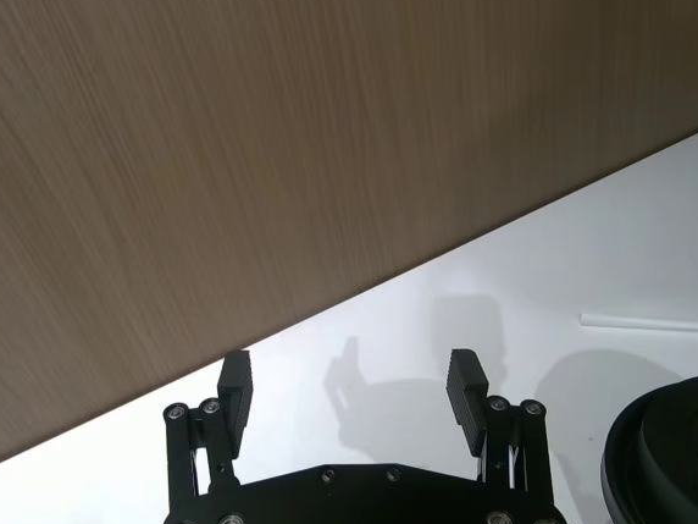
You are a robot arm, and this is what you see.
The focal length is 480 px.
* **the spot at pixel column 598, row 453 observed depth (cm):** 26.0
* **nearer item, the spot at pixel column 448, row 160 vs the spot at pixel column 66, row 337:** spot at pixel column 66, row 337
* **depth to the spot at pixel column 226, row 220 (cm):** 36.4
* **the spot at pixel column 608, row 193 depth value (cm):** 50.8
* **nearer of the spot at pixel column 400, row 260 and the spot at pixel column 343, row 351:** spot at pixel column 343, row 351
* **distance between the spot at pixel column 66, row 337 and the spot at pixel column 400, row 260 (cm):** 28.7
* **point-to-point distance the spot at pixel column 226, row 220–the spot at pixel column 608, row 193 (cm):** 39.3
